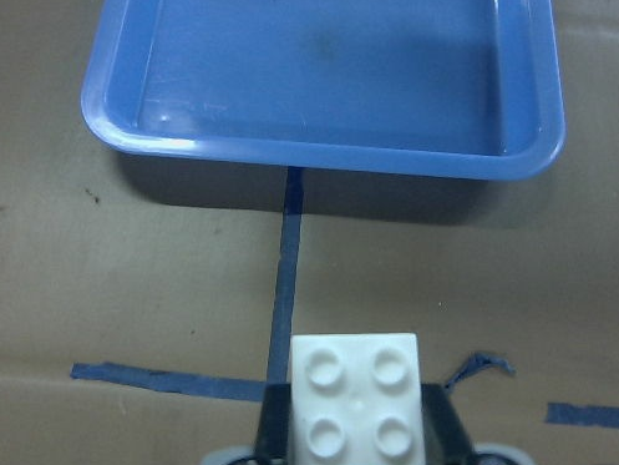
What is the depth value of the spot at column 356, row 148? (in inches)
It's 11.8 inches away.
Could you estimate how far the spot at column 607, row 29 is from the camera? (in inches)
14.7 inches, roughly.
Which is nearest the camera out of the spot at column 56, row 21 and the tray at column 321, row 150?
That's the tray at column 321, row 150.
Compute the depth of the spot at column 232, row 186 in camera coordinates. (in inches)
About 12.8 inches from the camera.
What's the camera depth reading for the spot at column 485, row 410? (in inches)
11.3 inches.
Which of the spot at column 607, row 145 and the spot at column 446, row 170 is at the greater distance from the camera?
The spot at column 607, row 145 is farther.
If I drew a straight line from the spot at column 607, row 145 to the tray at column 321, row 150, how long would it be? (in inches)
approx 6.9 inches
